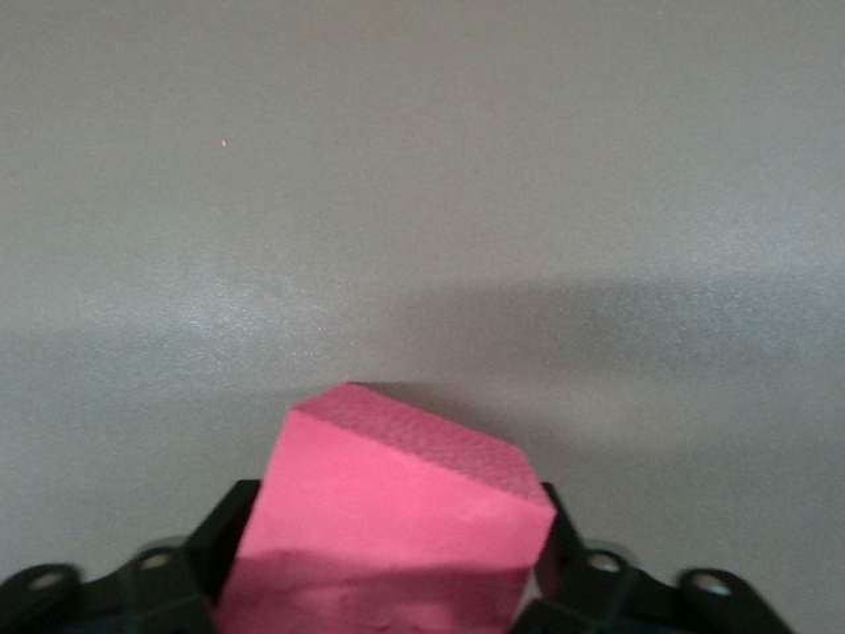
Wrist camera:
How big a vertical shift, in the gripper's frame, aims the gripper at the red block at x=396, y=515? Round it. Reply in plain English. 3 cm up in the tool frame.
